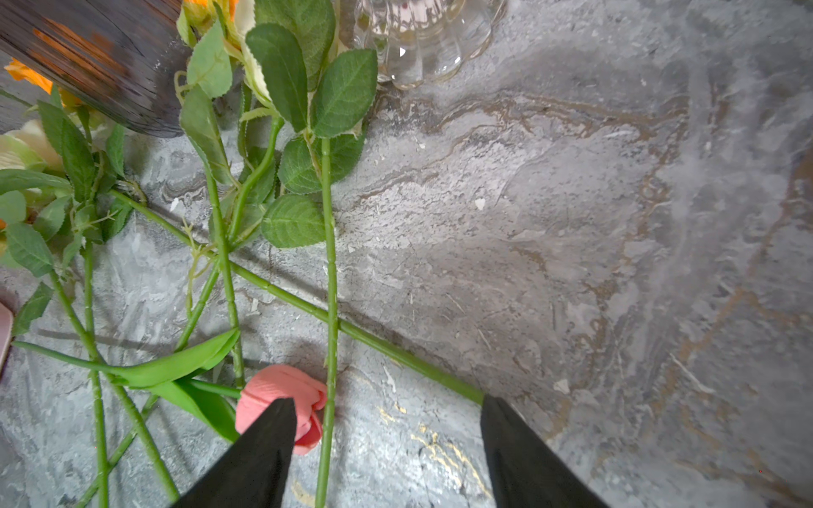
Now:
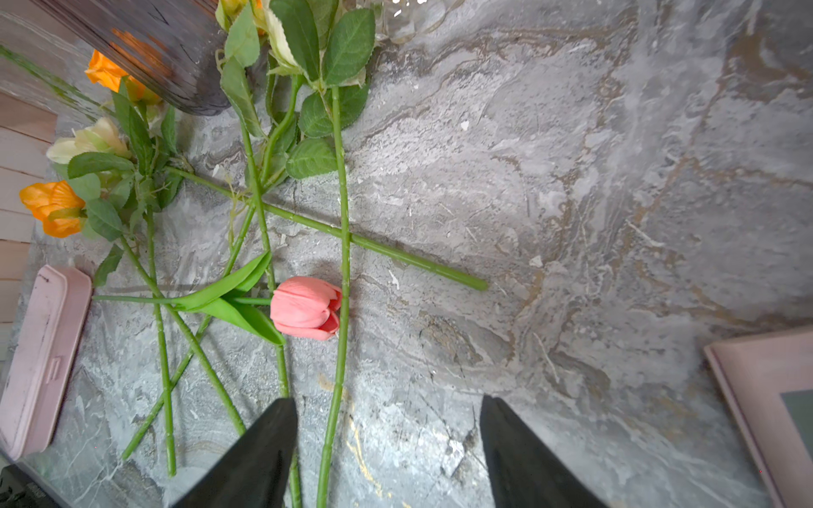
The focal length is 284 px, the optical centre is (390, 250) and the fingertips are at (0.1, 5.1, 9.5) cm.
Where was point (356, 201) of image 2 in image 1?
[345, 274]
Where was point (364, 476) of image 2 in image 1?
out of view
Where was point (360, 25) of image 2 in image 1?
[359, 69]
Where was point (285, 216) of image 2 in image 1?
[258, 283]
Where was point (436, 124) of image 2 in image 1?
[445, 196]
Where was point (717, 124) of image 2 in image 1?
[780, 256]
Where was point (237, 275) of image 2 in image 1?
[196, 355]
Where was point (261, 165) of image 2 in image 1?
[230, 218]
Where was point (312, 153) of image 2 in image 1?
[295, 214]
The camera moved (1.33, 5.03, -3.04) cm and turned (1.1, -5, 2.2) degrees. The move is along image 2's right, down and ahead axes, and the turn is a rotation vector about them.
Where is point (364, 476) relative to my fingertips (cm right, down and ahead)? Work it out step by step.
In image 1: out of view, so can't triangulate
Estimated depth: about 17.2 cm
Right of the camera: about -1.5 cm
Down from the camera: about 12.8 cm
Offset = (right, down, depth) - fingertips = (-1.5, 12.8, 17.2) - (0.1, 5.1, 9.5) = (-1.6, 7.7, 7.7) cm
Is that point where the fingertips would close? no
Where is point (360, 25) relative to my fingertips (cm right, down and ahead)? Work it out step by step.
In image 1: (359, 69)
Lens distortion: small, but non-square pixels can throw off triangulation
Estimated depth: about 18.6 cm
Right of the camera: about -2.0 cm
Down from the camera: about -13.8 cm
Offset = (right, down, depth) - fingertips = (-2.0, -13.8, 18.6) - (0.1, 5.1, 9.5) = (-2.1, -18.9, 9.1) cm
Is that point where the fingertips would close? no
